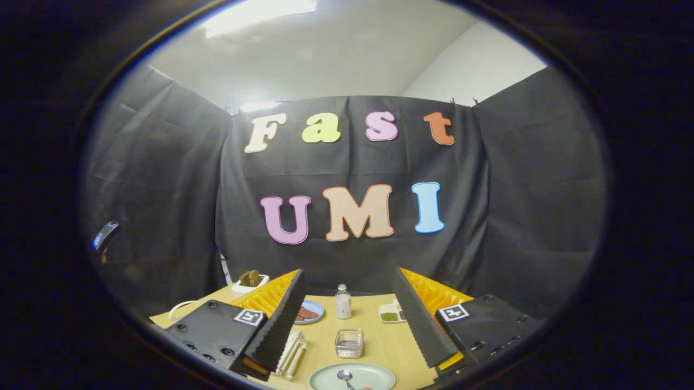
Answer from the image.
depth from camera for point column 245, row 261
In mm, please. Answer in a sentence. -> The estimated depth of point column 245, row 261 from the camera is 911mm.
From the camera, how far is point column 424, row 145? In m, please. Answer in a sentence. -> Measured from the camera, point column 424, row 145 is 0.996m away.
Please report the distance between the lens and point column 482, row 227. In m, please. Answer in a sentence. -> Point column 482, row 227 has a depth from the camera of 0.867m.
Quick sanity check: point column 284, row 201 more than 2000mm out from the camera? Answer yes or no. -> no
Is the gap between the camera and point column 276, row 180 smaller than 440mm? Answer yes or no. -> no
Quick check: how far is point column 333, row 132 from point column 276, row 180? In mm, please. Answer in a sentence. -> Taking depth into account, point column 333, row 132 and point column 276, row 180 are 485mm apart.
